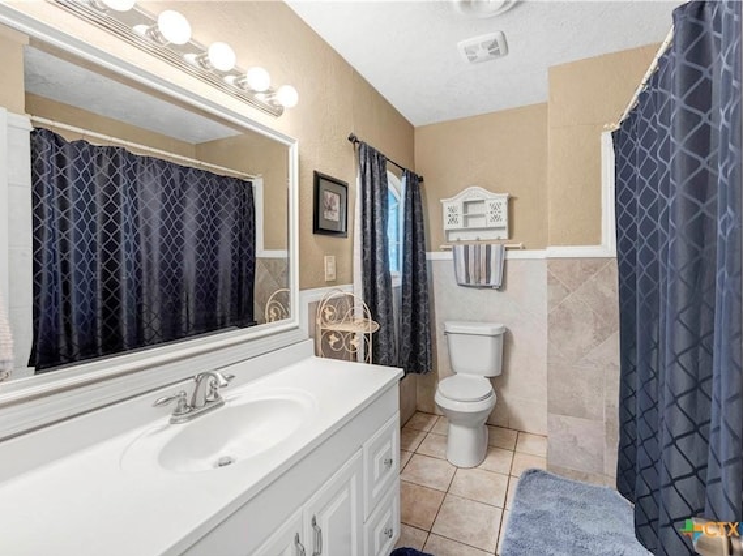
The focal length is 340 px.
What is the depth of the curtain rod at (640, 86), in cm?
116.6
